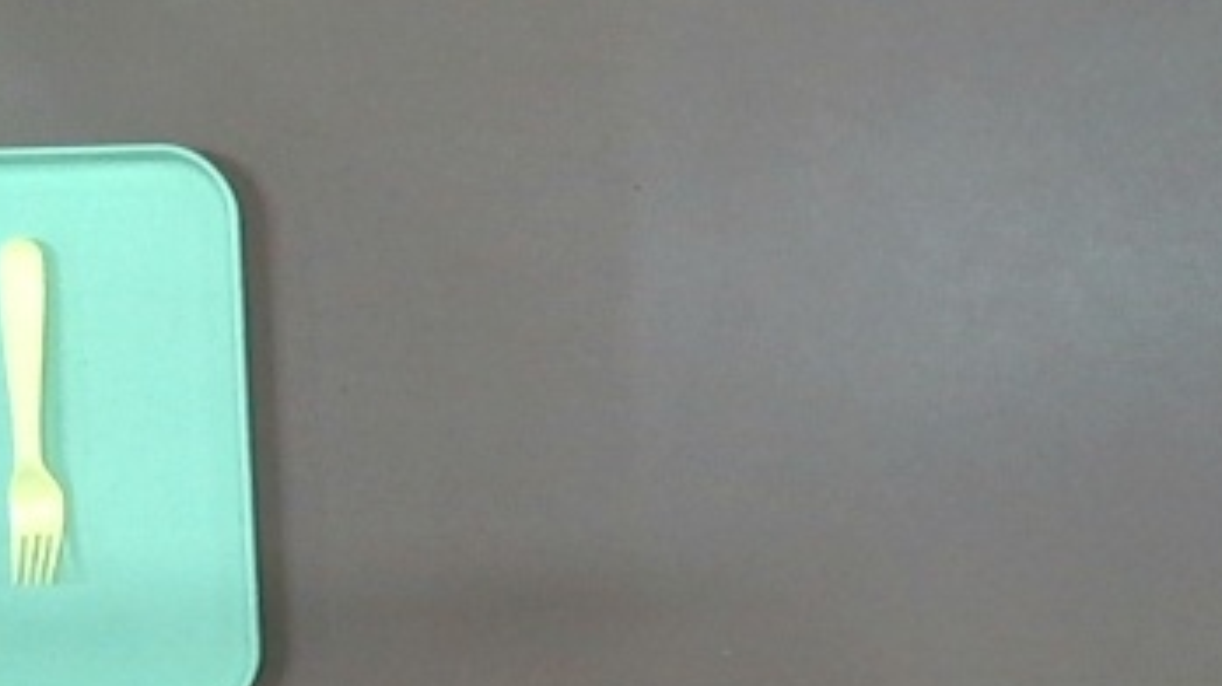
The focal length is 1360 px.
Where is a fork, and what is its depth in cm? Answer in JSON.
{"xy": [33, 491], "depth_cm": 62.7}
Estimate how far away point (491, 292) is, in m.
0.615
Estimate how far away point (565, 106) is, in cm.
60.7
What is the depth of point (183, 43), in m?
0.609
